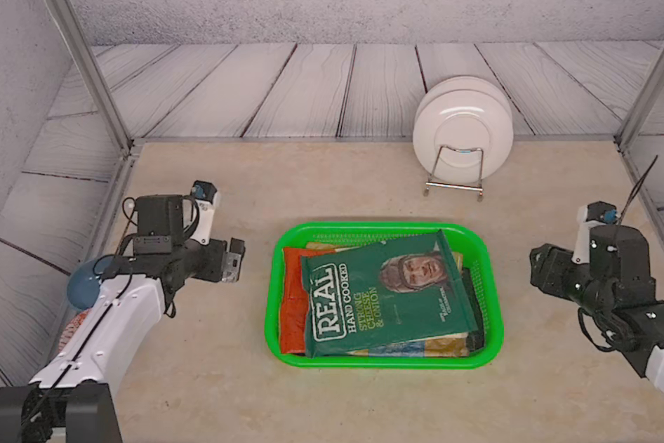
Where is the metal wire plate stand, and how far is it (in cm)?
(479, 189), 110.8 cm
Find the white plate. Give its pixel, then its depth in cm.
(464, 126), 104.7 cm
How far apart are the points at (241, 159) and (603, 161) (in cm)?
83.1
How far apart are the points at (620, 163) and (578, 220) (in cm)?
52.9
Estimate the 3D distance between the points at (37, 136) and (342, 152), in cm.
60.5
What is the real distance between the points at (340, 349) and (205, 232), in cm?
26.9
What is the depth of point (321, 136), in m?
1.263
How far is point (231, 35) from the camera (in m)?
1.065
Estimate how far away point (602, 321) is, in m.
0.617
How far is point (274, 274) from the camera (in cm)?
90.0
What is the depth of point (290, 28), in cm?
105.0
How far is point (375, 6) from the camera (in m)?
1.013
